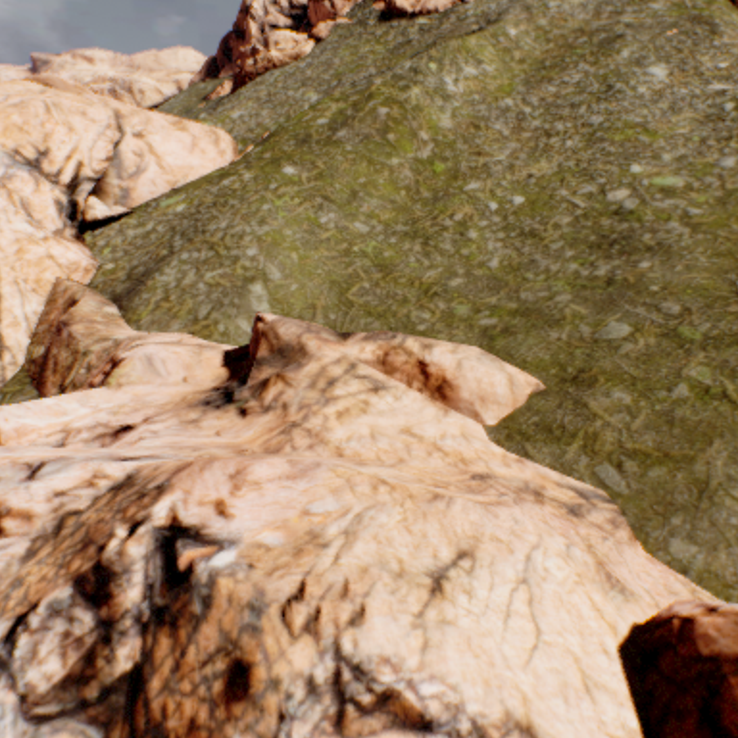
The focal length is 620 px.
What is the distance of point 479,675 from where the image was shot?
30.2 ft

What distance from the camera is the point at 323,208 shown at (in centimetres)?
3568

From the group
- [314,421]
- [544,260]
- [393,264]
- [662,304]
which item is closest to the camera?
[314,421]

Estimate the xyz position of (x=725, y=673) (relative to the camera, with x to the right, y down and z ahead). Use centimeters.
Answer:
(516, 436, 901)

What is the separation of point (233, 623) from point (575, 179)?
3313 centimetres

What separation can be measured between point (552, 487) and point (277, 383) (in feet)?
30.7

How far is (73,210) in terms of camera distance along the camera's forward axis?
3775cm

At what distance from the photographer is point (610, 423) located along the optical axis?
19.0 m

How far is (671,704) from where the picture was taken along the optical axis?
31.3ft

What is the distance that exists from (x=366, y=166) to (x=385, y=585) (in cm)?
3358

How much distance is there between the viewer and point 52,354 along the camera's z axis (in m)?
28.2

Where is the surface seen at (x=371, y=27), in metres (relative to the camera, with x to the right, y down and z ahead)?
(0.39, -41.91, 72.19)

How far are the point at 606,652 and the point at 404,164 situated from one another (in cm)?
3447

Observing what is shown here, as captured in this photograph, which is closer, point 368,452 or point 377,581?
point 377,581

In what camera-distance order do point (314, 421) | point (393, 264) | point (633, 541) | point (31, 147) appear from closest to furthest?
point (633, 541), point (314, 421), point (393, 264), point (31, 147)

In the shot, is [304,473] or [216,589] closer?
[216,589]

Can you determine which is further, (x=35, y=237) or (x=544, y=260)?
(x=35, y=237)

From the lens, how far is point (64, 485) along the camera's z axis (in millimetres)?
14004

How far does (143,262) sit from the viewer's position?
3422 centimetres

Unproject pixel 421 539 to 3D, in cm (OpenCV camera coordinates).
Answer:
(94, 291, 1094)

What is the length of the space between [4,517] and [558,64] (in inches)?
2010

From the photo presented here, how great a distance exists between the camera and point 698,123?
36.7m

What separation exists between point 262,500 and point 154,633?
265 centimetres
